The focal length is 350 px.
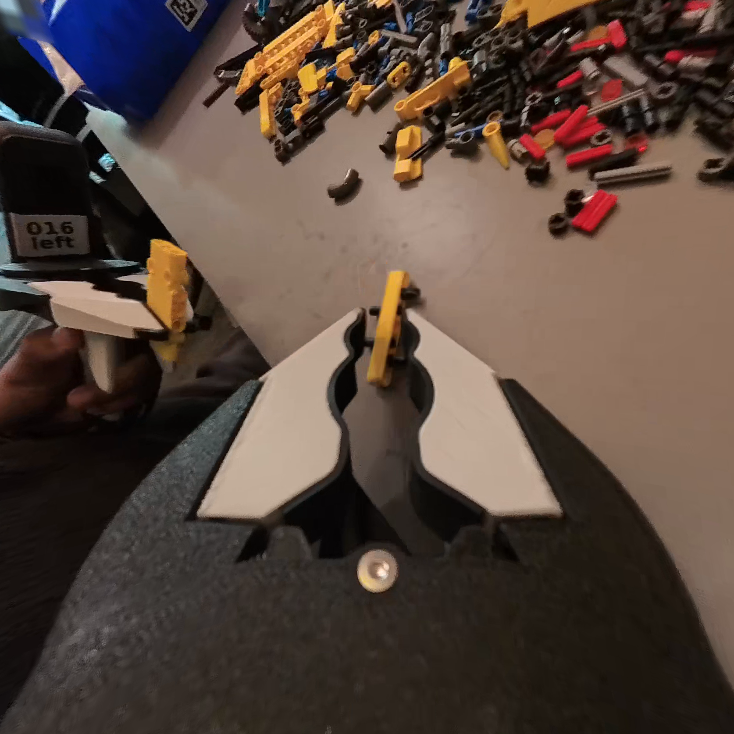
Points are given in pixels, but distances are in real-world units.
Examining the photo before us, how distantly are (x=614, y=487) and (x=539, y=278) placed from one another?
0.092 metres

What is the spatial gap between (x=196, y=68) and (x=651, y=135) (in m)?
0.487

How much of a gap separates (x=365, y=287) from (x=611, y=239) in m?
0.108

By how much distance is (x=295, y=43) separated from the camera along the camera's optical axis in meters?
0.277

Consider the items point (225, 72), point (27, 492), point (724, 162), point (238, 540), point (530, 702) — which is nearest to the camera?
point (530, 702)

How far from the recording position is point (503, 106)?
162 mm

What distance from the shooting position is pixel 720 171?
10.7 centimetres

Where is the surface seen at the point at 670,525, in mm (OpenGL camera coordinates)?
(86, -45, -97)

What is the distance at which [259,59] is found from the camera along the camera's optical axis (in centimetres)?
29.6

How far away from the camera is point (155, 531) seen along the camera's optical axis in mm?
65

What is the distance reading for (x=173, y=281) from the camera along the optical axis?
169mm

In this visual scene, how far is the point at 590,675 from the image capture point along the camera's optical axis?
0.043 metres

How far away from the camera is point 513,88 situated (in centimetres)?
15.9

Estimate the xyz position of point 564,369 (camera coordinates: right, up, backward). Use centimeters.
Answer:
(7.1, -0.1, -12.2)

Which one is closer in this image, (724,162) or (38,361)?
(724,162)

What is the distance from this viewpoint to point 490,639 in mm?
46

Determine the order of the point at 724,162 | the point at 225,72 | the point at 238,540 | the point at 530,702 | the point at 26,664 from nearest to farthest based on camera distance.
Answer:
1. the point at 530,702
2. the point at 238,540
3. the point at 724,162
4. the point at 26,664
5. the point at 225,72

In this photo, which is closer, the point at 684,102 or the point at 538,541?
the point at 538,541

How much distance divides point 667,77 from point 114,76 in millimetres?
511

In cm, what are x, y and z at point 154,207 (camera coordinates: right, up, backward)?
(-20.4, 15.7, -34.8)

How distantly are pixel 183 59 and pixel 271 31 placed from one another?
16.7 centimetres

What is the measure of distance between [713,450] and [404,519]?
0.100 meters
